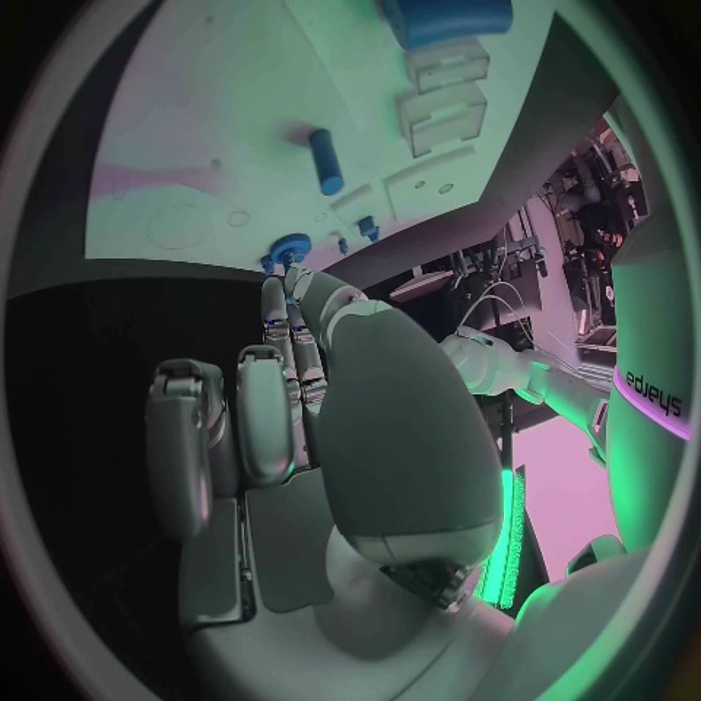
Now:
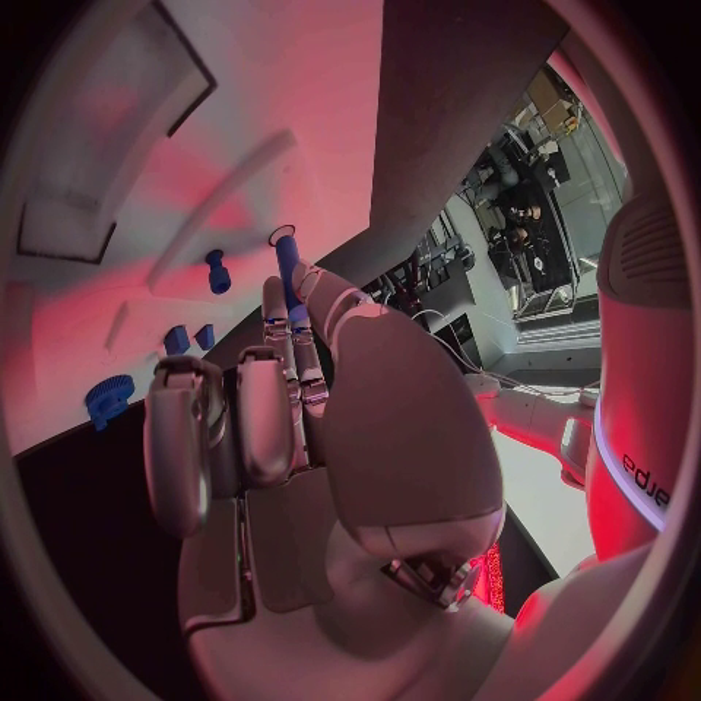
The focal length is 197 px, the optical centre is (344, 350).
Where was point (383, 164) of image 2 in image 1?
[496, 167]
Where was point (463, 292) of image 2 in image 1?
[532, 295]
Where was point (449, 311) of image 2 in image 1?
[516, 308]
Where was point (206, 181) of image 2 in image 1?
[439, 151]
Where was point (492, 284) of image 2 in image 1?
[562, 298]
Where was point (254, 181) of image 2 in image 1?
[452, 160]
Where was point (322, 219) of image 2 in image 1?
[459, 187]
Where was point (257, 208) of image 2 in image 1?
[446, 170]
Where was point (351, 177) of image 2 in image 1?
[480, 170]
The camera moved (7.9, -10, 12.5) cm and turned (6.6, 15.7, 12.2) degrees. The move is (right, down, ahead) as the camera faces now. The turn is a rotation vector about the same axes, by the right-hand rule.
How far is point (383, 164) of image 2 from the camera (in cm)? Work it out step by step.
Match in image 1: (496, 167)
Lens distortion: too large to triangulate
Estimated depth ~ 13.0 cm
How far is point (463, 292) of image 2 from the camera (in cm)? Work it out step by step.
Match in image 1: (532, 295)
Lens distortion: too large to triangulate
Estimated depth ~ 139.1 cm
